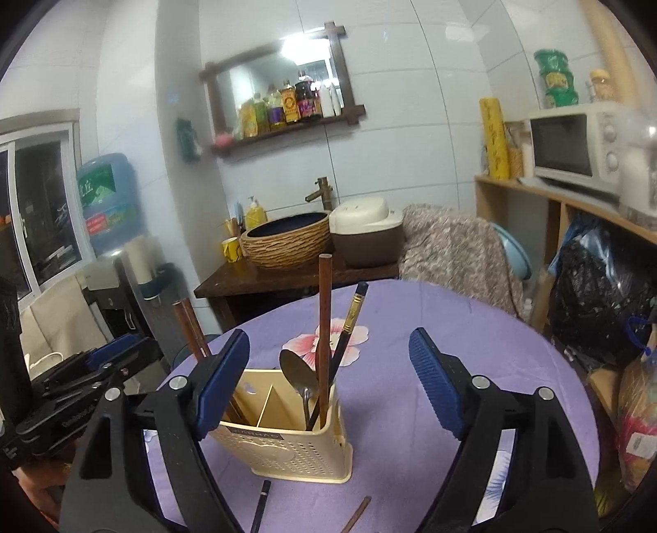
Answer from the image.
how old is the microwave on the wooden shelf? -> Can't tell its age from the photo.
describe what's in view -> A gripper reaches over a round table with a purple cover and a cream utensil holder, in a white-tiled room with a mirror, a basket-like basin, a water jug and a microwave on a wooden shelf.
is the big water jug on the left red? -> No, it's blue.
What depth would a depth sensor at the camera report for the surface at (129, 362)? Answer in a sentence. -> The surface at (129, 362) lies at roughly 11.9cm from the camera.
